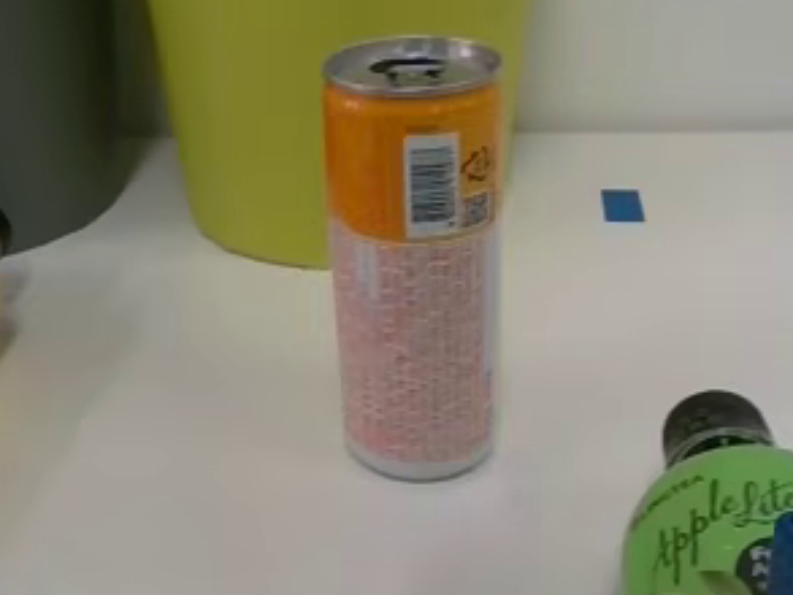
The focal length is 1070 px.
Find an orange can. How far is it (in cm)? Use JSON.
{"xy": [415, 263], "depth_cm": 30.3}
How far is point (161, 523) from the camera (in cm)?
33.0
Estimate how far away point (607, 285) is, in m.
0.455
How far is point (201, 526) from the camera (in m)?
0.328
